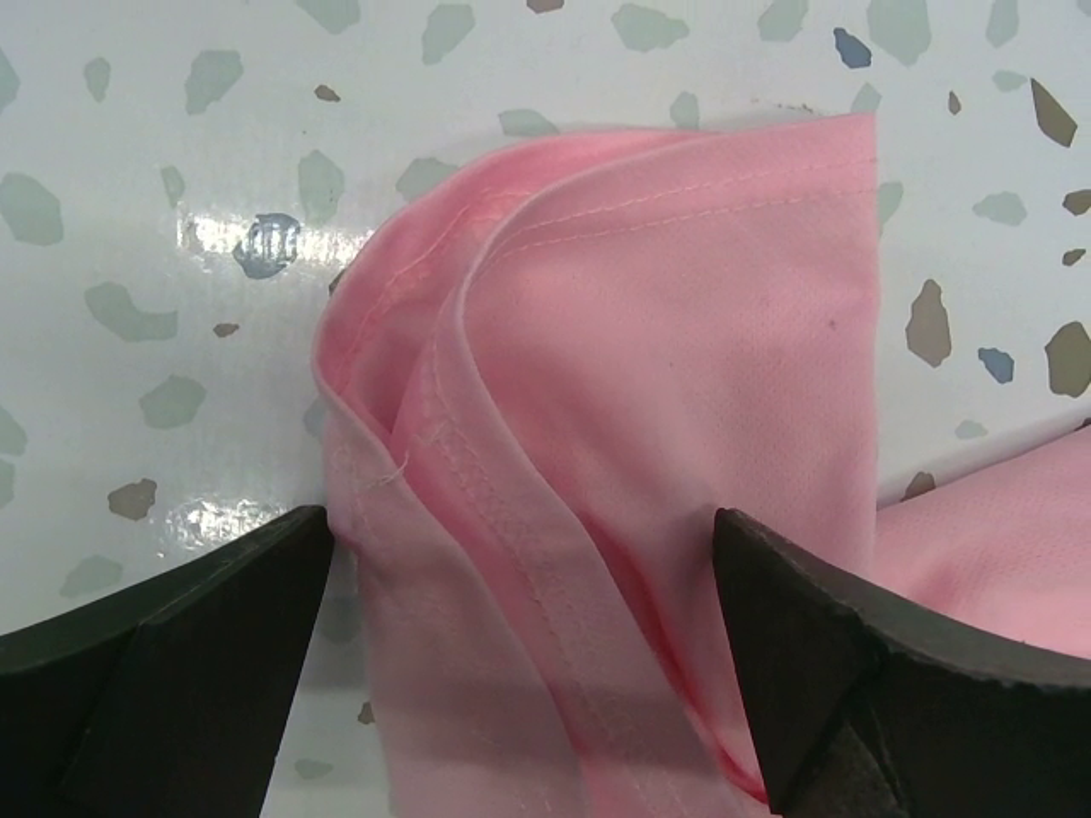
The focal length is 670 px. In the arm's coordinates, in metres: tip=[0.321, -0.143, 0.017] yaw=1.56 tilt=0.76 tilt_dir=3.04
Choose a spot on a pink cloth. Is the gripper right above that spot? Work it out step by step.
Pink cloth: at (604, 341)
Where the gripper would land: (519, 524)
Offset right in the image ≈ 0.019 m
Offset up in the image ≈ 0.041 m
Image right, in the arm's axes = (cos(yaw), sin(yaw)) = (cos(1.56), sin(1.56)) = (0.011, 1.000)
Image up, in the arm's axes = (-sin(yaw), cos(yaw)) = (-1.000, 0.011)
Move = offset right × image right + offset up × image up = 0.019 × (0.011, 1.000) + 0.041 × (-1.000, 0.011) = (-0.041, 0.019) m
New position = tip + move = (0.321, -0.143) + (-0.041, 0.019) = (0.280, -0.124) m
Length of the move = √((-0.041)² + 0.019²) = 0.045 m
Lined up (within 0.02 m)? 0.045 ≥ 0.02, so no
